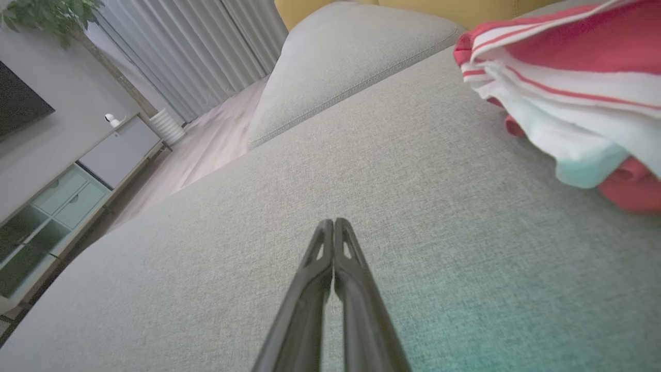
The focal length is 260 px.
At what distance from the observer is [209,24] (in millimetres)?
2901

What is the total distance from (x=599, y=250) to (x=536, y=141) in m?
0.06

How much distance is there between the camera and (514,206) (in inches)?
5.38

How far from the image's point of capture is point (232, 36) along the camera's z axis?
9.808ft

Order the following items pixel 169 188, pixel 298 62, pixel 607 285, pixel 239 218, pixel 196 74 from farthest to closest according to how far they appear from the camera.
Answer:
pixel 196 74
pixel 169 188
pixel 298 62
pixel 239 218
pixel 607 285

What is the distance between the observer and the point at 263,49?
3.09 metres

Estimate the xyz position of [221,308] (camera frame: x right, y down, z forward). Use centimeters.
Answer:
(-7.9, 7.3, 18.3)

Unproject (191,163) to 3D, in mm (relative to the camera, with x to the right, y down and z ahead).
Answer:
(-1116, -352, 2030)

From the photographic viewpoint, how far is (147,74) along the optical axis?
3.20 m

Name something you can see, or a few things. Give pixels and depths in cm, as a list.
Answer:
- cabinet [62,196]: 165.6 cm

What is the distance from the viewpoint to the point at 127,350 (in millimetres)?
204

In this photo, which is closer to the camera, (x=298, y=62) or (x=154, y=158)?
(x=298, y=62)

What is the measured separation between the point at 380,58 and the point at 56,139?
110.48 inches

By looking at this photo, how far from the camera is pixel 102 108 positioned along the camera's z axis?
2504mm

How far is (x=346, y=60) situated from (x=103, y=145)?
2403 millimetres

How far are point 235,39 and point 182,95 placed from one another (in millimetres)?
1068

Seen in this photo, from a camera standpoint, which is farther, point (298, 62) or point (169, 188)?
point (169, 188)

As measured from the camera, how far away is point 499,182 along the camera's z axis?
0.15 metres
